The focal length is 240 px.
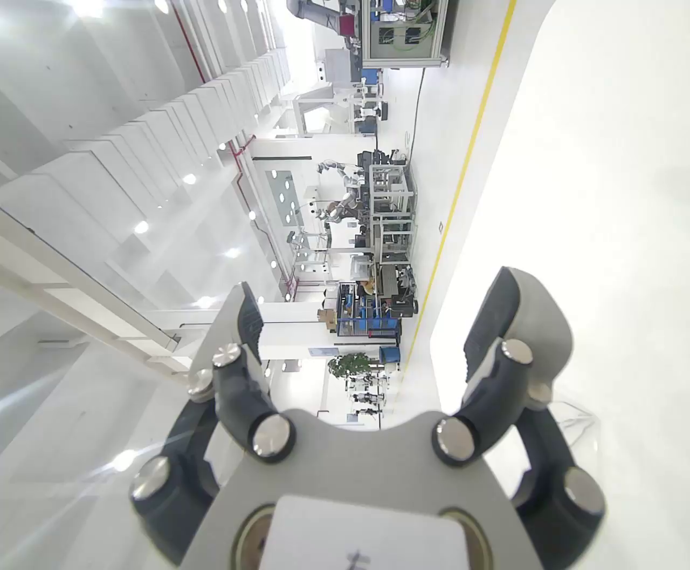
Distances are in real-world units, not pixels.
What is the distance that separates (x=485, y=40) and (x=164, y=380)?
7206mm

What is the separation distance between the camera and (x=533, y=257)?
0.364m

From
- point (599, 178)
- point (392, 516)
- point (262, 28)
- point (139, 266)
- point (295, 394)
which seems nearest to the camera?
point (392, 516)

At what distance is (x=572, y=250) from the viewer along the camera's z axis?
29.6cm

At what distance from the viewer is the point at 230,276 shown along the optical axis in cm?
634.6

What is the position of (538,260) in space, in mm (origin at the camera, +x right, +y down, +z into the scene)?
(257, -9, 355)

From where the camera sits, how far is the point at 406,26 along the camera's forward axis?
245.1 centimetres

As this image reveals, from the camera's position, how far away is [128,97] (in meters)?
3.543

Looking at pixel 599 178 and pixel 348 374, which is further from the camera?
pixel 348 374

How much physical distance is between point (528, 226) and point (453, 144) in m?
2.588

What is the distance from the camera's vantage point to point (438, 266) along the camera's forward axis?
3058 millimetres

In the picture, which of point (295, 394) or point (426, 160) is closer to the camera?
point (426, 160)

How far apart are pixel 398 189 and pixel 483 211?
398.2 centimetres

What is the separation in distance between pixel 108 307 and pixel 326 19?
4.706 meters

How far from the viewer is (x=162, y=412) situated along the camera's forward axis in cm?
466.3

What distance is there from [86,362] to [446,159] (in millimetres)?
5933

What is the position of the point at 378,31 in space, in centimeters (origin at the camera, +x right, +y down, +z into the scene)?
(13.4, -243.0, 248.4)

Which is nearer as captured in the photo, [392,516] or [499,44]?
[392,516]

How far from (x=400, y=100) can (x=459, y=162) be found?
3461 mm

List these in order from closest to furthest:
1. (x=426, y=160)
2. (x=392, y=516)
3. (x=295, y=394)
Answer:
(x=392, y=516)
(x=426, y=160)
(x=295, y=394)

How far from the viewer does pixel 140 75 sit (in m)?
3.657

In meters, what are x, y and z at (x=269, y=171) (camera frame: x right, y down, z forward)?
(-2.701, -2.651, 6.705)

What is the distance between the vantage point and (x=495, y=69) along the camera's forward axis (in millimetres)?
1772
